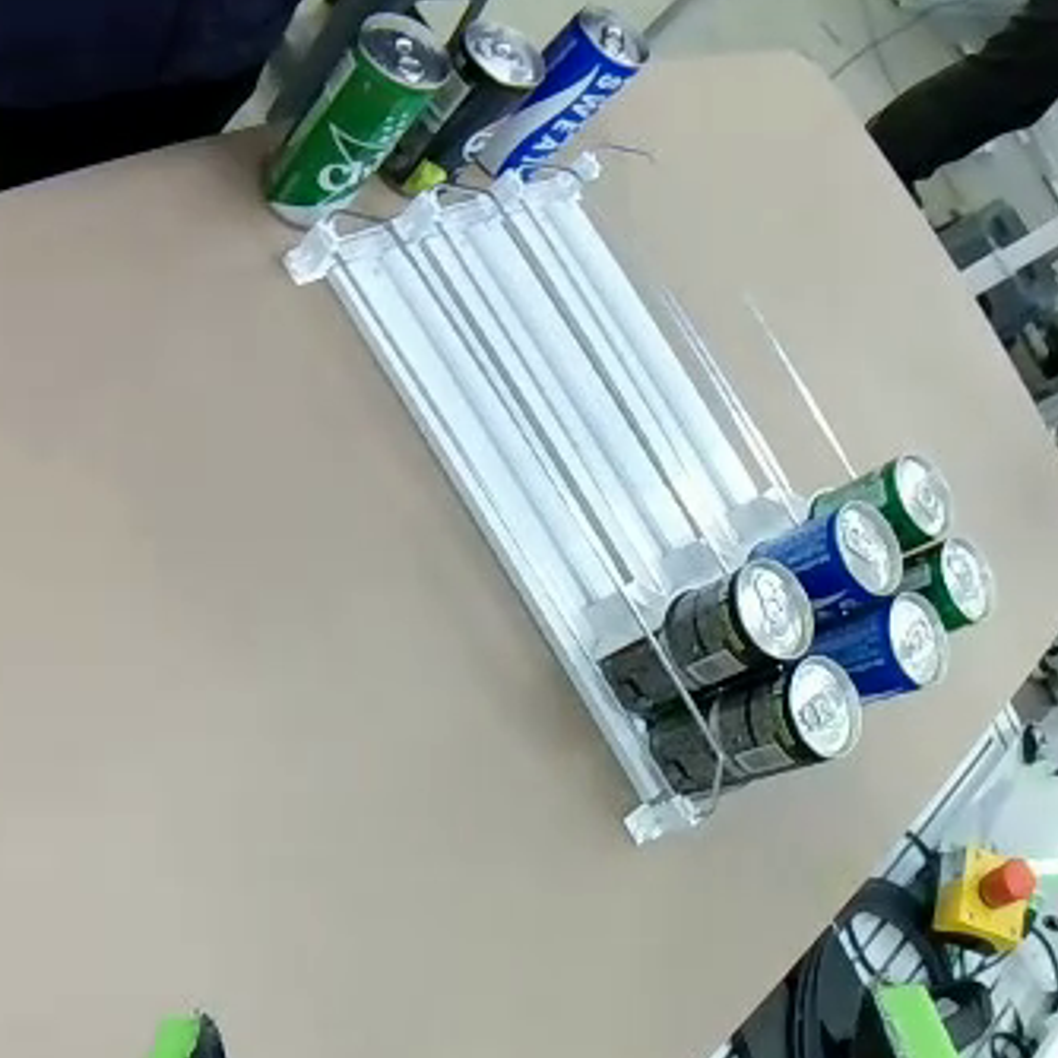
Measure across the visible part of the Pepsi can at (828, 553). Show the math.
Physical span ≈ 5.3 cm
Edge pixels: (811, 518), (856, 609)
Span in pixels = √((856 − 811)² + (609 − 518)²) = 102 px
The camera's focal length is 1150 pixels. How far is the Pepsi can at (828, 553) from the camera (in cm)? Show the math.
Distance = focal length × physical span ÷ span in pixels = 1150 × 5.3 ÷ 102 = 59.8 cm
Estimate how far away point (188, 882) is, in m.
0.496
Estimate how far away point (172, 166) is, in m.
0.572
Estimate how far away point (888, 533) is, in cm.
58.1
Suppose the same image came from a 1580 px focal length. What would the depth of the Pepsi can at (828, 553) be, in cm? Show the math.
Distance = focal length × physical span ÷ span in pixels = 1580 × 5.3 ÷ 102 = 82.1 cm
